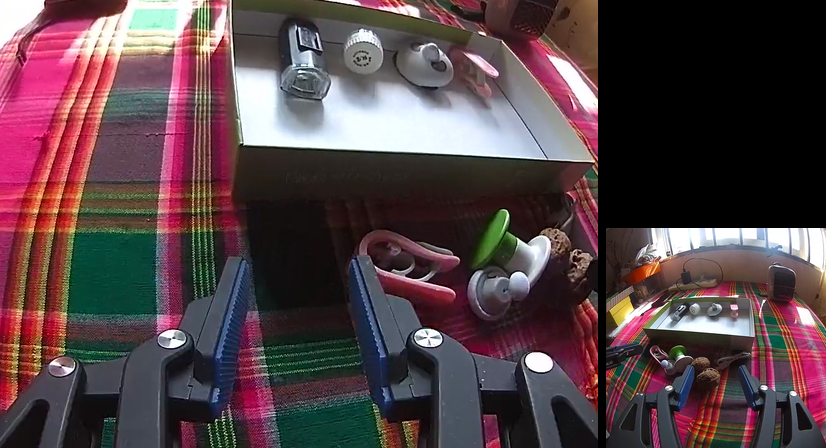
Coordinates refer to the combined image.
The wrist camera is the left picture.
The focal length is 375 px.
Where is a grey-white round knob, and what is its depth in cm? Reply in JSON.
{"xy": [425, 61], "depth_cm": 25.5}
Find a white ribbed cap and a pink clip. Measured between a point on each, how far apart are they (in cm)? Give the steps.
White ribbed cap: at (363, 51), depth ≈ 23.7 cm
Pink clip: at (477, 64), depth ≈ 26.4 cm
Gap across the image ≈ 9.9 cm
Depth gap = 26.4 - 23.7 = 2.7 cm
Total distance = √(gap across the image² + depth gap²) = √(9.9² + 2.7²) = 10.3 cm
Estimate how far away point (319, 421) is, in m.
0.114
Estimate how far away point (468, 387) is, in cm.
6.0
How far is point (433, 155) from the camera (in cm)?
16.0
